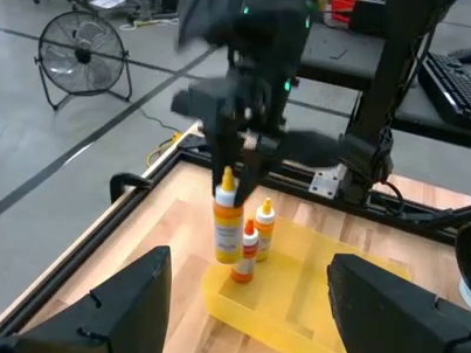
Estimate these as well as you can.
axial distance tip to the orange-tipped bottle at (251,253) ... 38.7 cm
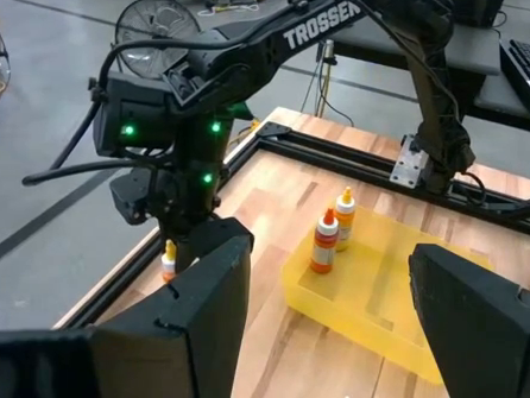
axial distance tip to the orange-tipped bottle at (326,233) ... 38.2 cm
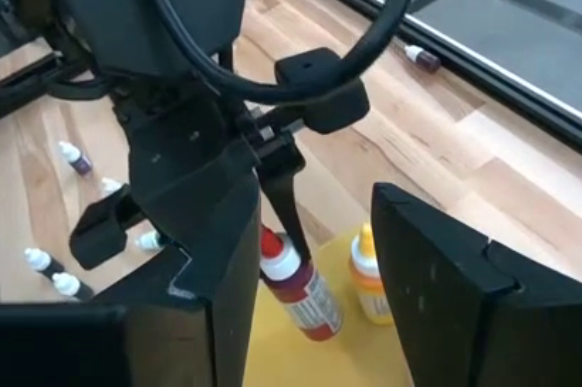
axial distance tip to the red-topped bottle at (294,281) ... 14.4 cm
